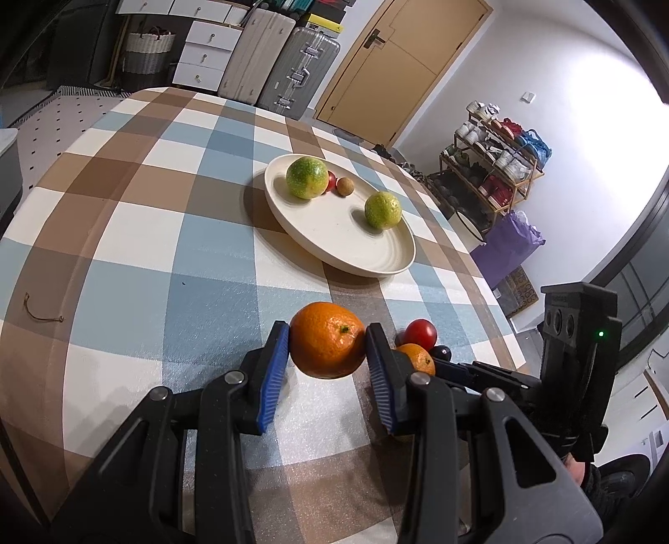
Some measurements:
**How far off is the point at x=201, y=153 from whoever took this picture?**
The camera is 26.4 centimeters from the point at x=201, y=153.

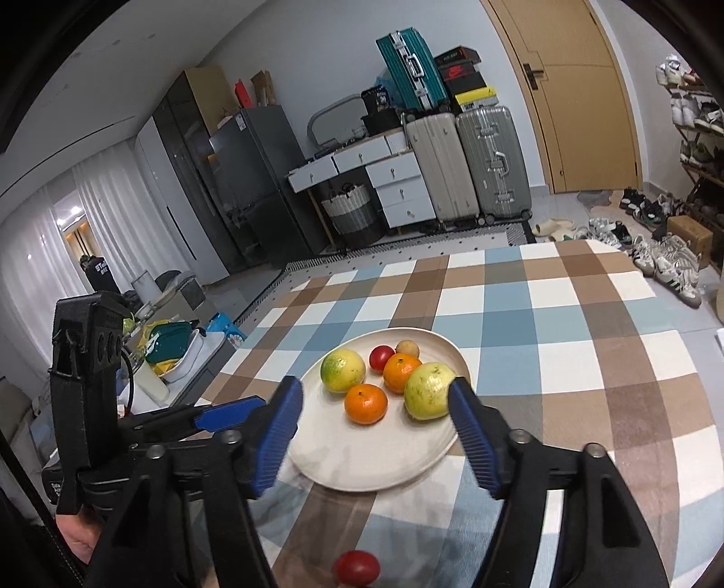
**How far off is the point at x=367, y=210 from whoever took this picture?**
The camera is 204.9 centimeters from the point at x=367, y=210.

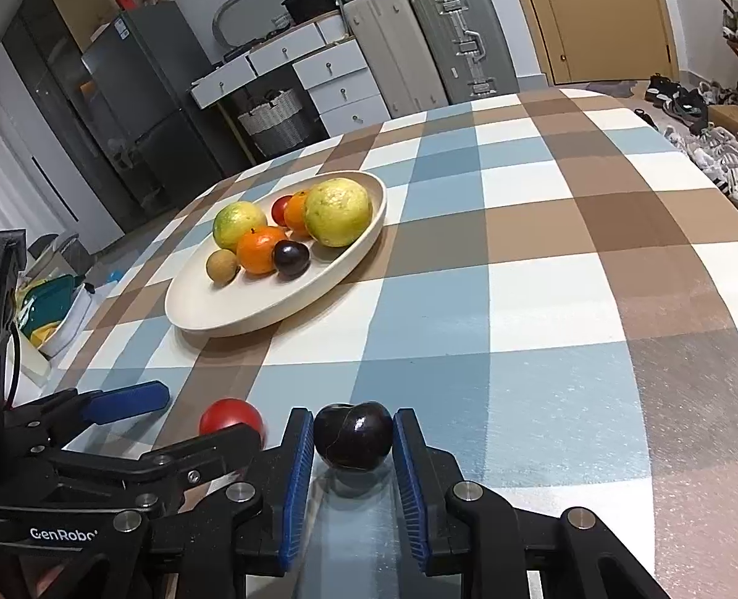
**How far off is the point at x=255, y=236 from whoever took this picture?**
The camera is 27.8 centimeters from the point at x=255, y=236.

